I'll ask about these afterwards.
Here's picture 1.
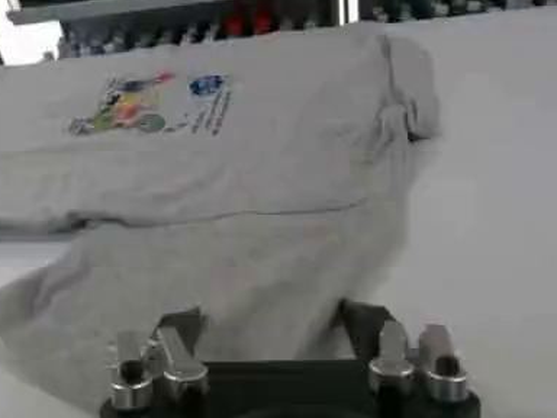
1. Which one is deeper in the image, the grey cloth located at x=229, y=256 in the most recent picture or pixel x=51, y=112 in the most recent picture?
Pixel x=51, y=112 in the most recent picture is more distant.
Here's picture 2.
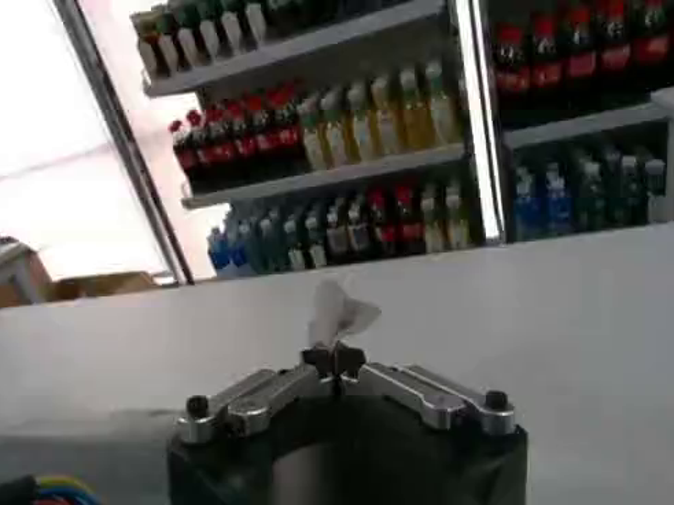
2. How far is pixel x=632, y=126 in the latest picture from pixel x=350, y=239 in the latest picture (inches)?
It comes to 32.8 in.
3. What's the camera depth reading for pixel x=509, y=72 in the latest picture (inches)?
The depth is 43.8 in.
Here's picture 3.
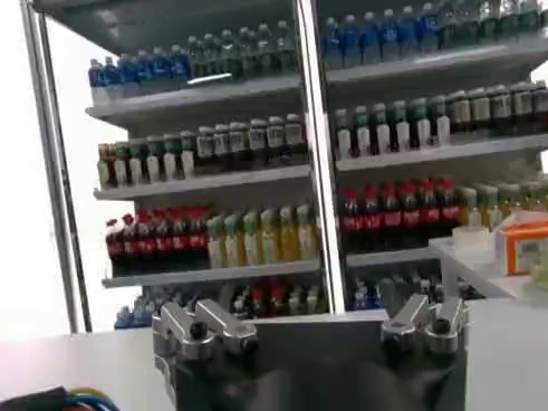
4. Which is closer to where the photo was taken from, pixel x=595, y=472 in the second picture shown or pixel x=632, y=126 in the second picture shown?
Pixel x=595, y=472 in the second picture shown, by the look of it.
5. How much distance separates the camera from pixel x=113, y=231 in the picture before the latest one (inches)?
That's 95.5 in.
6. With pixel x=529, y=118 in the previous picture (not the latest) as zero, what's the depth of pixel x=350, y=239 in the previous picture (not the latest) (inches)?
My estimate is 8.9 in.
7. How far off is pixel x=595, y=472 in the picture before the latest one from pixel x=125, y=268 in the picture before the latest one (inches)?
I'd say 103.6 in.
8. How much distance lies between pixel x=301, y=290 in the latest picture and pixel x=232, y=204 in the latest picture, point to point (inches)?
I get 21.1 in.
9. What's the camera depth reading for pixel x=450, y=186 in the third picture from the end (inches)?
Somewhere near 12.3 in.
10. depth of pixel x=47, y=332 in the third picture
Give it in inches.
Around 92.2 in.
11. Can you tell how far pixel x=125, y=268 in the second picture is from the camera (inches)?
It's 99.3 in away.
